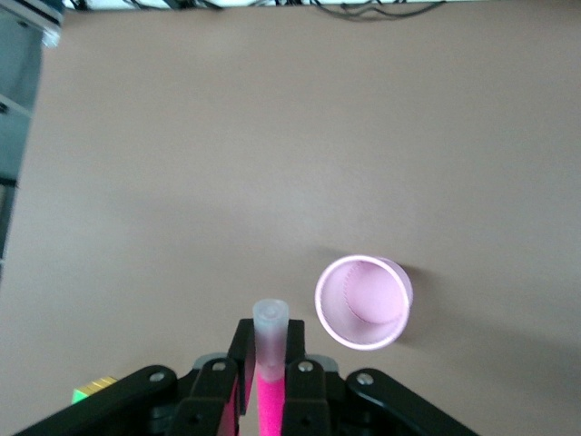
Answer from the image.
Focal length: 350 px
The camera is separated from the spot at (200, 81) by 54.4 cm.
The camera sees the spot at (454, 243) at a depth of 39.4 cm.
The spot at (466, 338) sits 38.3 cm from the camera.
